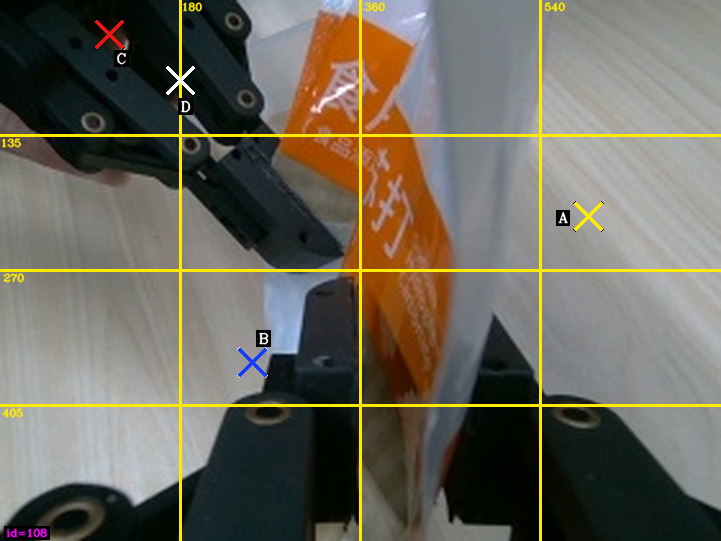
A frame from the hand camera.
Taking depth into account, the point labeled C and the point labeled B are 125 mm apart.
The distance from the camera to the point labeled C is 156 mm.
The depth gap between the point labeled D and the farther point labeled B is 63 mm.
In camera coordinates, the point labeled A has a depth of 247 mm.
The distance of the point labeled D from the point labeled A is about 178 mm.
